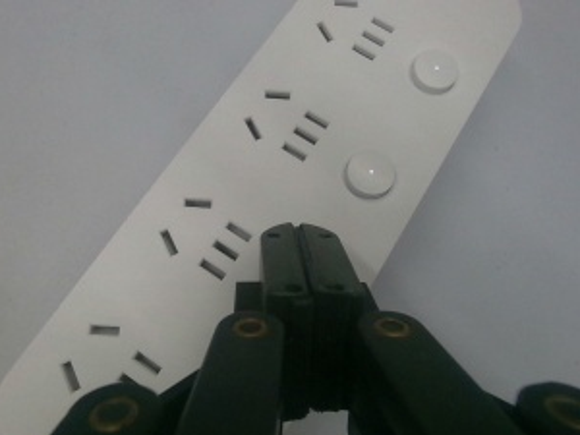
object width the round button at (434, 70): 0.6 inches.
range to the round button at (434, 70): 5.2 inches.
